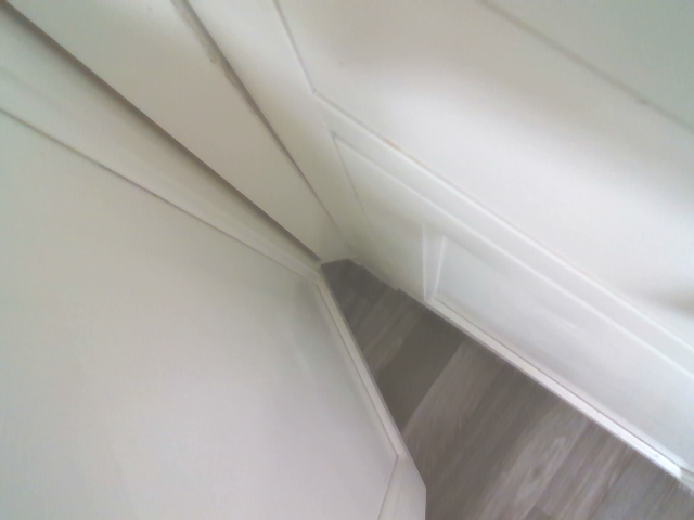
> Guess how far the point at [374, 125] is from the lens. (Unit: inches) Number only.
8.8
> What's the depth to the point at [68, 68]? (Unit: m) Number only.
0.264
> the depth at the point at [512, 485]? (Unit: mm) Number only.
872
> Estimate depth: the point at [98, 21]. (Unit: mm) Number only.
242
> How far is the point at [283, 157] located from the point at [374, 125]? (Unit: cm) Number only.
20.6
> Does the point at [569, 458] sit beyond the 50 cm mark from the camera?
Yes
